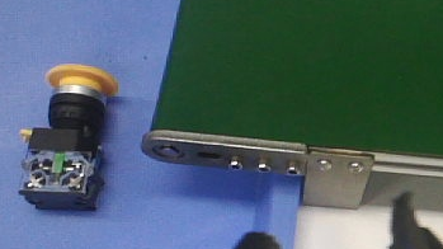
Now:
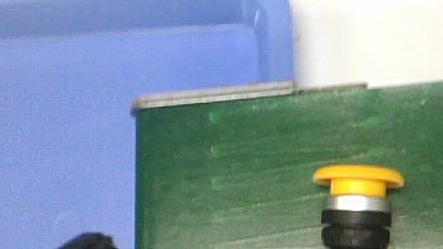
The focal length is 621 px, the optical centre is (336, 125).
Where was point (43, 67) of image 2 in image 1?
out of view
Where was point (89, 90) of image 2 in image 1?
out of view
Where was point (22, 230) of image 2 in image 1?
[67, 21]
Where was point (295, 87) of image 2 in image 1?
out of view
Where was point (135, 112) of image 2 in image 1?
out of view
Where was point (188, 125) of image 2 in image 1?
out of view
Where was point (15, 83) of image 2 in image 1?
out of view
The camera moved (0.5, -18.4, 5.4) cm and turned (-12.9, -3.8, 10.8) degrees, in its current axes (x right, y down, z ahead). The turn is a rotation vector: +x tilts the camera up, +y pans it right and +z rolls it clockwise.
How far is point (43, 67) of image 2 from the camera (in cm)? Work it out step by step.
Match in image 1: out of view, so can't triangulate
Depth by eye ≈ 36.9 cm
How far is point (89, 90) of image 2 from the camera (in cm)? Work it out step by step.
Match in image 1: out of view, so can't triangulate
Depth by eye ≈ 36.4 cm
